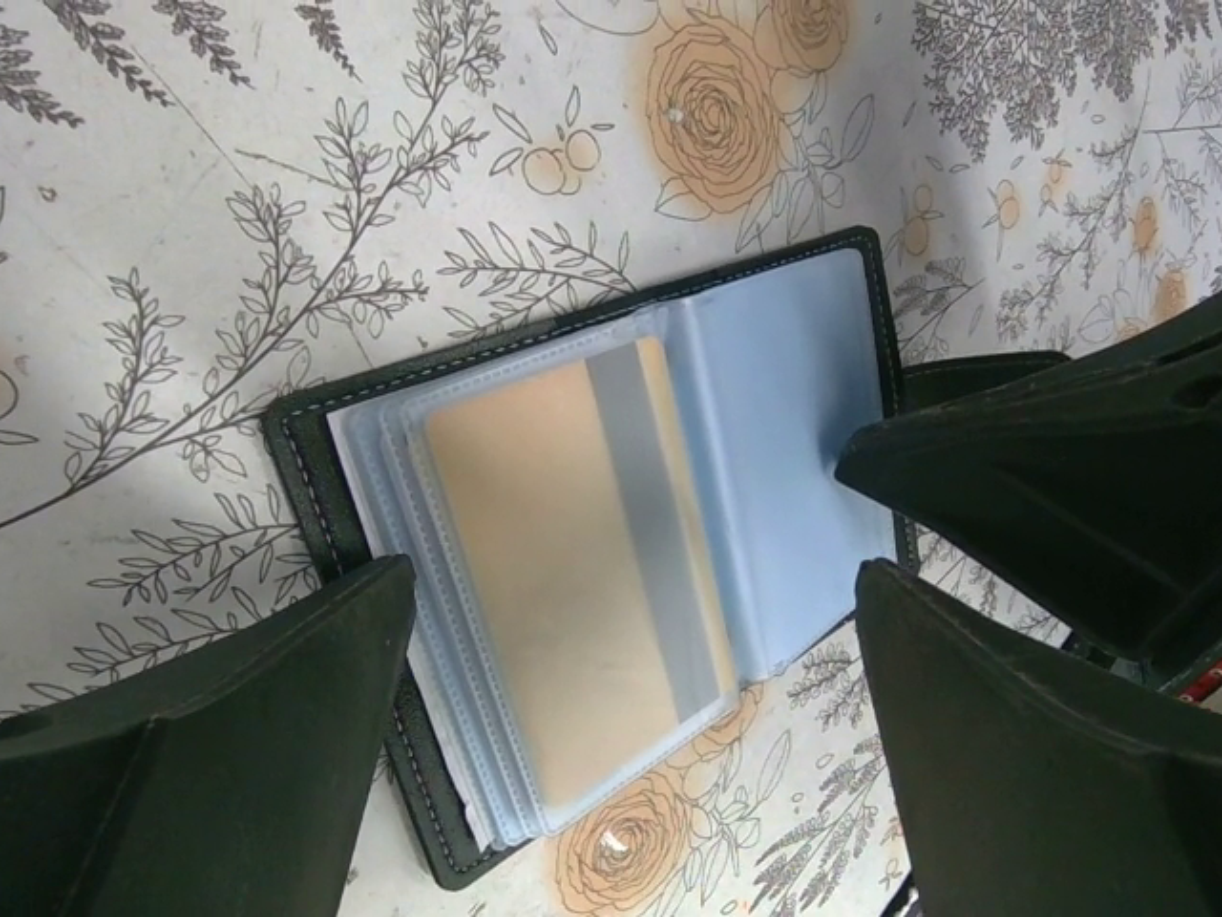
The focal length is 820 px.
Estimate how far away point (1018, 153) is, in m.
0.258
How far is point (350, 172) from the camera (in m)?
0.143
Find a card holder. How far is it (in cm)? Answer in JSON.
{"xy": [585, 459], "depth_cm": 16.9}
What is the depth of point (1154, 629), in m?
0.177
